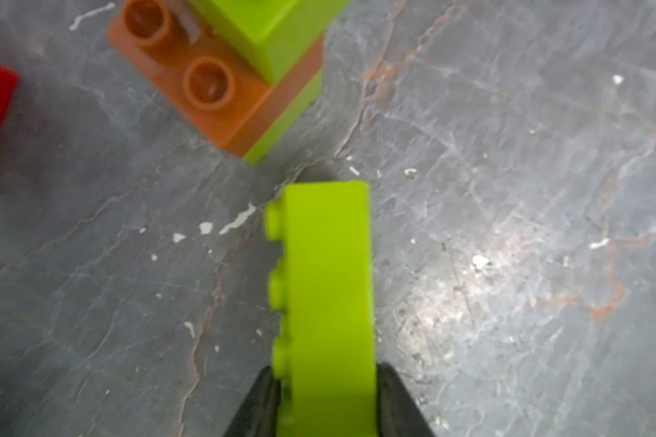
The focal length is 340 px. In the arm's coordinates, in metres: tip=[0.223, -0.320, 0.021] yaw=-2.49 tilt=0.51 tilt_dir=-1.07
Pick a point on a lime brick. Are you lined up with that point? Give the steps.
Lime brick: at (325, 310)
Spot straight below the gripper: (324, 397)
Offset right in the picture ~ -0.001 m
Offset up in the picture ~ 0.026 m
Picture right, in the arm's axes = (cos(yaw), sin(yaw)) = (cos(-2.49), sin(-2.49)) = (-0.795, -0.606)
Picture up, in the arm's axes = (-sin(yaw), cos(yaw)) = (0.606, -0.795)
Move = offset right * picture right + offset up * picture up = -0.001 * (-0.795, -0.606) + 0.026 * (0.606, -0.795) = (0.017, -0.020) m
Target = tip + move = (0.223, -0.320) + (0.017, -0.020) = (0.240, -0.340) m
Length of the move = sqrt(0.017**2 + (-0.020)**2) = 0.026 m
Lined up (within 0.02 m)? 0.026 >= 0.02, so no
